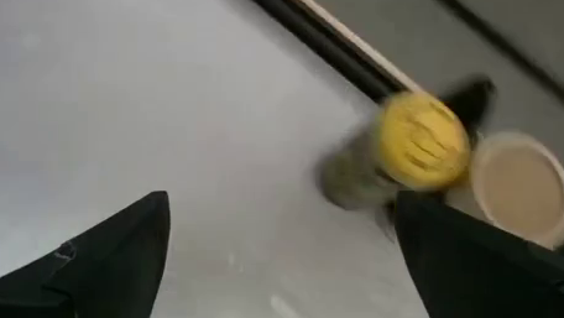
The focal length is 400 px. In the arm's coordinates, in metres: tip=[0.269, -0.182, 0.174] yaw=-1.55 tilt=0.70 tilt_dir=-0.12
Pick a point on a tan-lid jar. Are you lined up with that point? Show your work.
Tan-lid jar: at (523, 186)
Spot straight below the gripper: (236, 256)
Offset right in the image ~ 0.140 m
Offset up in the image ~ 0.030 m
Image right, in the arm's axes = (cos(yaw), sin(yaw)) = (cos(-1.55), sin(-1.55)) = (0.021, -1.000)
Image up, in the arm's axes = (-sin(yaw), cos(yaw)) = (1.000, 0.021)
Move = offset right * image right + offset up * image up = 0.140 * (0.021, -1.000) + 0.030 * (1.000, 0.021) = (0.033, -0.139) m
Target = tip + move = (0.269, -0.182) + (0.033, -0.139) = (0.302, -0.321) m
Distance to move = sqrt(0.033**2 + (-0.139)**2) = 0.143 m
Lined up (within 0.02 m)? 0.143 >= 0.02, so no
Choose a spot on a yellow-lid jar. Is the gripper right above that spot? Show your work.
Yellow-lid jar: at (419, 145)
Spot straight below the gripper: (236, 256)
Offset right in the image ~ 0.085 m
Offset up in the image ~ 0.050 m
Image right, in the arm's axes = (cos(yaw), sin(yaw)) = (cos(-1.55), sin(-1.55)) = (0.021, -1.000)
Image up, in the arm's axes = (-sin(yaw), cos(yaw)) = (1.000, 0.021)
Move = offset right * image right + offset up * image up = 0.085 * (0.021, -1.000) + 0.050 * (1.000, 0.021) = (0.052, -0.084) m
Target = tip + move = (0.269, -0.182) + (0.052, -0.084) = (0.321, -0.266) m
Distance to move = sqrt(0.052**2 + (-0.084)**2) = 0.099 m
Lined up (within 0.02 m)? 0.099 >= 0.02, so no
